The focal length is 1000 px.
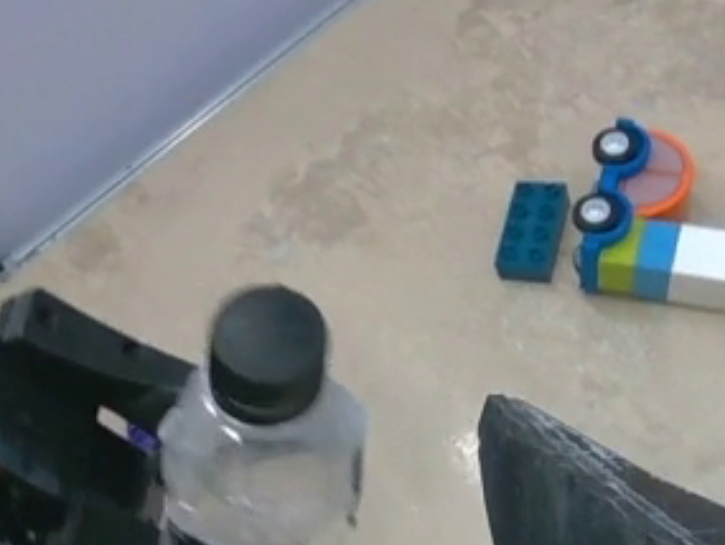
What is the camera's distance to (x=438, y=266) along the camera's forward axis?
66.3 centimetres

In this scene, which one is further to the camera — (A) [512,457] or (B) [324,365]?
(B) [324,365]

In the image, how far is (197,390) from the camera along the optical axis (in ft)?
0.897

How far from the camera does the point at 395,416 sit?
612 mm

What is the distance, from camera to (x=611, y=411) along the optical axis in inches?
22.72

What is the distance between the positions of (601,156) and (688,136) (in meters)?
0.090

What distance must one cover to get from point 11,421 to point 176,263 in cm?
41.7

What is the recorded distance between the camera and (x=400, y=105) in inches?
29.58

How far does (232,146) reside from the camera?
78.4 centimetres

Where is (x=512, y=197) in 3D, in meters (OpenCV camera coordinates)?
(0.093, -0.047, 0.653)

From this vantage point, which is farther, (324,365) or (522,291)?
(522,291)

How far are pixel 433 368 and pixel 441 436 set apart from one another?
46 millimetres

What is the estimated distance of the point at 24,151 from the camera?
31.03 inches

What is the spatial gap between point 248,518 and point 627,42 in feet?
1.786

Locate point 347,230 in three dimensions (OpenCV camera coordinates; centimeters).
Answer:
(-1.2, -2.9, 70.2)

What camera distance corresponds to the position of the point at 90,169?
837 millimetres

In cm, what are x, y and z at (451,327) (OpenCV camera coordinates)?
(5.4, 3.4, 63.5)

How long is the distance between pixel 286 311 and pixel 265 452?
0.039 m

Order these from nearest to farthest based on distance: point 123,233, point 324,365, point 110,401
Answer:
point 324,365, point 110,401, point 123,233

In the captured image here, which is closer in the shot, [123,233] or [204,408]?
[204,408]

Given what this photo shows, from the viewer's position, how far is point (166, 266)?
0.735m

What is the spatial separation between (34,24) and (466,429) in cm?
43.6

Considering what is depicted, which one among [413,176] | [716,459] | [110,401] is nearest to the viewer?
[110,401]
